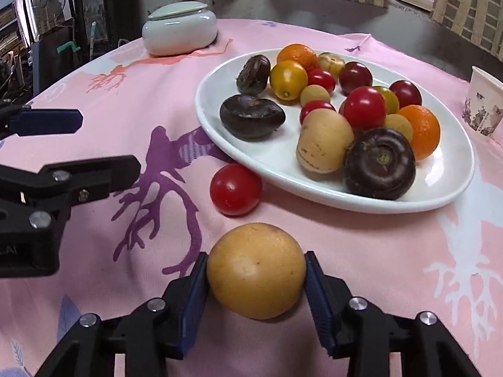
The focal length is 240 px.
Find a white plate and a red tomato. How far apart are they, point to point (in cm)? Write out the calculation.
White plate: at (456, 159), depth ≈ 15.5 cm
Red tomato: at (234, 190), depth ≈ 13.4 cm
Difference in the image plane ≈ 18.3 cm
Depth difference = 15.5 − 13.4 = 2.1 cm
Straight-line distance = √(difference in the image plane² + depth difference²) = √(18.3² + 2.1²) = 18.4 cm
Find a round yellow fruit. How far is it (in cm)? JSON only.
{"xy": [256, 270], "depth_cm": 9.6}
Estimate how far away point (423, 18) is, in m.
0.54
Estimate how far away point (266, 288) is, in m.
0.09
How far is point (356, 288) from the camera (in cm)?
11.7
